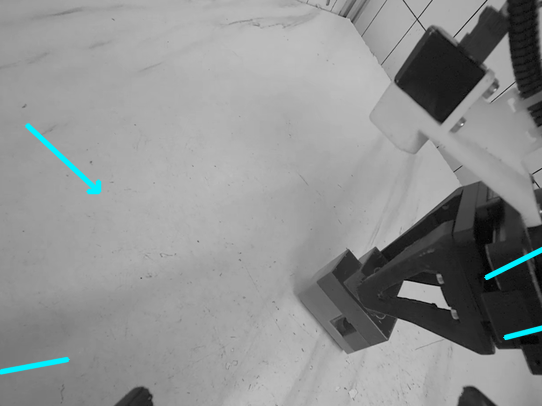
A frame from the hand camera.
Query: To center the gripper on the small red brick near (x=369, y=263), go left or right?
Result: right
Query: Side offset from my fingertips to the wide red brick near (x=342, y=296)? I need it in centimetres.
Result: right 2.9 centimeters
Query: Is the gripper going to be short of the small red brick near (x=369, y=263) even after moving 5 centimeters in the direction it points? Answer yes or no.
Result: yes
